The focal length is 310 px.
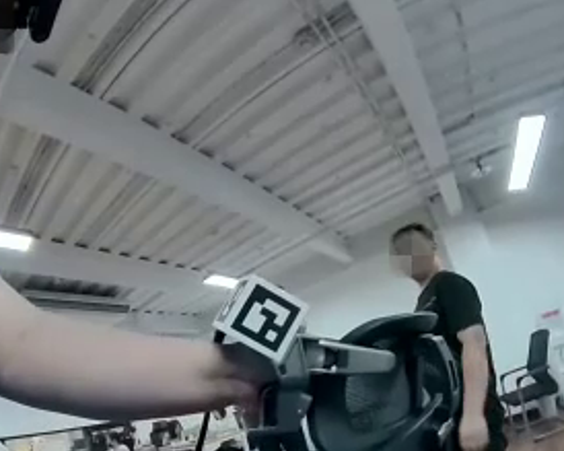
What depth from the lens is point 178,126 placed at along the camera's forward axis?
2572mm

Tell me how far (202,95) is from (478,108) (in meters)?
2.669

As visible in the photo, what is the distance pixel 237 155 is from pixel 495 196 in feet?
11.068

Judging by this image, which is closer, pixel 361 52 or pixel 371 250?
pixel 361 52

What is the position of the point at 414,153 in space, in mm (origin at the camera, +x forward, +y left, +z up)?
(3464, -1481, 869)

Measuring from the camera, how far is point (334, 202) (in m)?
3.936

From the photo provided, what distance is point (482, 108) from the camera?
116.51 inches

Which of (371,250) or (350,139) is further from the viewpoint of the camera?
(371,250)

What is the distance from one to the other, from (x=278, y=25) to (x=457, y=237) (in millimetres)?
3302

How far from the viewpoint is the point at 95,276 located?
3.320 meters

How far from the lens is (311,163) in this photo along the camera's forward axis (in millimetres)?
3320

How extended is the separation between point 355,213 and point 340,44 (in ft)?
7.691

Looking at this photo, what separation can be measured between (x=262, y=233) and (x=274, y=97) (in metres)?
1.811

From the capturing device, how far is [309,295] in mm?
4730

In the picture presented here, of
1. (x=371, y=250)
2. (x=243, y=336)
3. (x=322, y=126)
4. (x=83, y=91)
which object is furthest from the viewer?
(x=371, y=250)

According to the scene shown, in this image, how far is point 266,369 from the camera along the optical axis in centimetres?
26.7

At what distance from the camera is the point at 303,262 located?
16.293 feet

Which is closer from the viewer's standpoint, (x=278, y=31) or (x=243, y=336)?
(x=243, y=336)

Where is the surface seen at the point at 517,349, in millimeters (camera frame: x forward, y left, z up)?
(2967, -2839, -1398)

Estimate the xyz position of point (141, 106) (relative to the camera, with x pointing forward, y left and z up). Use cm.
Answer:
(232.9, 104.5, 90.1)

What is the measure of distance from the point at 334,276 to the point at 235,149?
2.536 metres

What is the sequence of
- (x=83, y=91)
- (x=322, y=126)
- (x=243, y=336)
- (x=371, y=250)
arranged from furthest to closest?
(x=371, y=250), (x=322, y=126), (x=83, y=91), (x=243, y=336)

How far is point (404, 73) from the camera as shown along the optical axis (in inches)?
90.47
